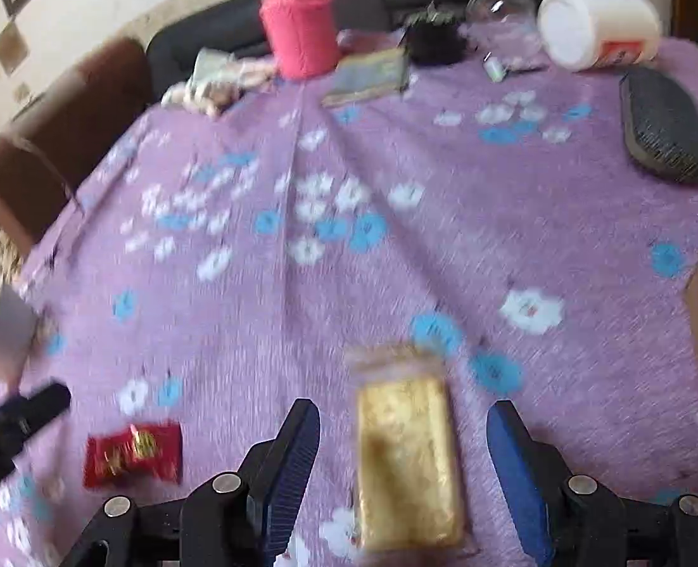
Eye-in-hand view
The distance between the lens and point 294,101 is 38.6 cm.
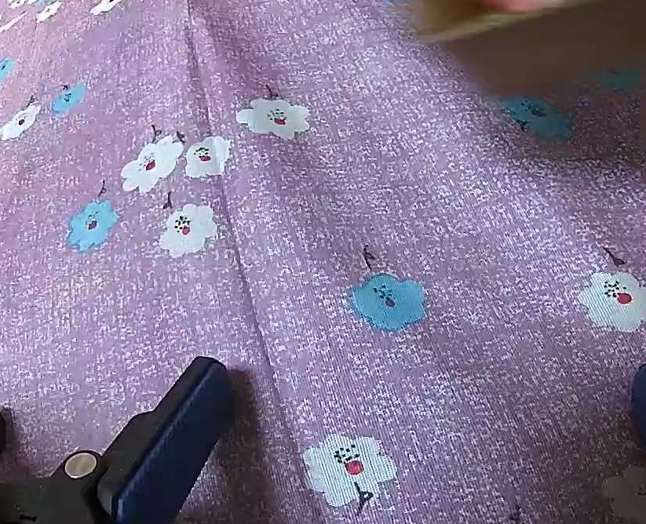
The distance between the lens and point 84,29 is 23.8 cm.
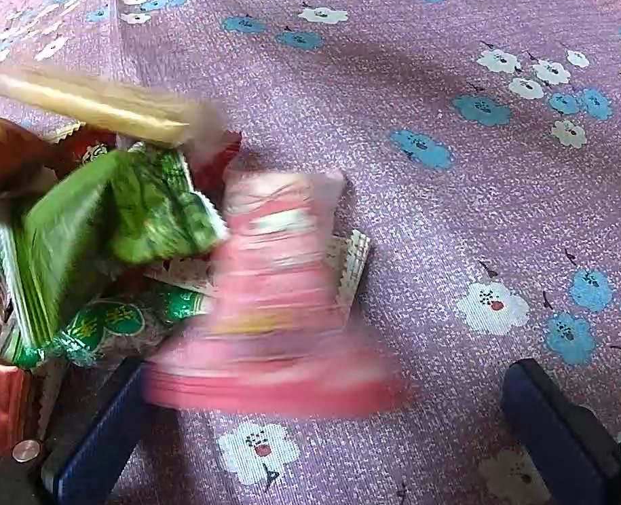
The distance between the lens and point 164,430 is 10.6 cm.
